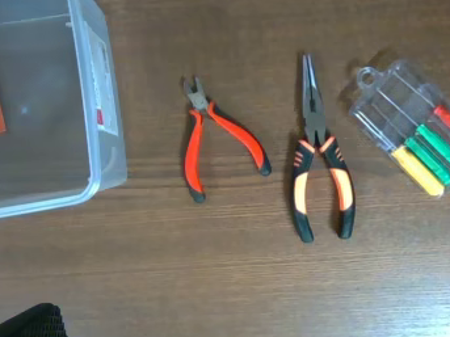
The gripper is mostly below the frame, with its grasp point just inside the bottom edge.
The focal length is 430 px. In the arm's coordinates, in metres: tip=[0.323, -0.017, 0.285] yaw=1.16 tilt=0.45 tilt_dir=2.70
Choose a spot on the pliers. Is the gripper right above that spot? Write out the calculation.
Pliers: pixel (201, 102)
Spot straight below the gripper: (266, 217)
Error right in the picture ≈ -0.059 m
Error up in the picture ≈ 0.104 m
Picture right, in the arm's axes = (cos(yaw), sin(yaw)) = (cos(1.16), sin(1.16)) = (0.399, 0.917)
Picture up, in the arm's axes = (-sin(yaw), cos(yaw)) = (-0.917, 0.399)
Move = error right × picture right + error up × picture up = -0.059 × (0.399, 0.917) + 0.104 × (-0.917, 0.399) = (-0.119, -0.013) m
Target = tip + move = (0.323, -0.017) + (-0.119, -0.013) = (0.204, -0.030) m
Distance to move = √((-0.119)² + (-0.013)²) = 0.120 m
Lined up (within 0.02 m)? 0.120 ≥ 0.02, so no
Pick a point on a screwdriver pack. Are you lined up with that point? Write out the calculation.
Screwdriver pack: pixel (413, 125)
Spot straight below the gripper: (266, 217)
Error right in the picture ≈ 0.134 m
Error up in the picture ≈ 0.085 m
Picture right, in the arm's axes = (cos(yaw), sin(yaw)) = (cos(1.16), sin(1.16)) = (0.399, 0.917)
Picture up, in the arm's axes = (-sin(yaw), cos(yaw)) = (-0.917, 0.399)
Move = error right × picture right + error up × picture up = 0.134 × (0.399, 0.917) + 0.085 × (-0.917, 0.399) = (-0.024, 0.157) m
Target = tip + move = (0.323, -0.017) + (-0.024, 0.157) = (0.299, 0.140) m
Distance to move = √((-0.024)² + 0.157²) = 0.159 m
Lined up (within 0.02 m)? 0.159 ≥ 0.02, so no
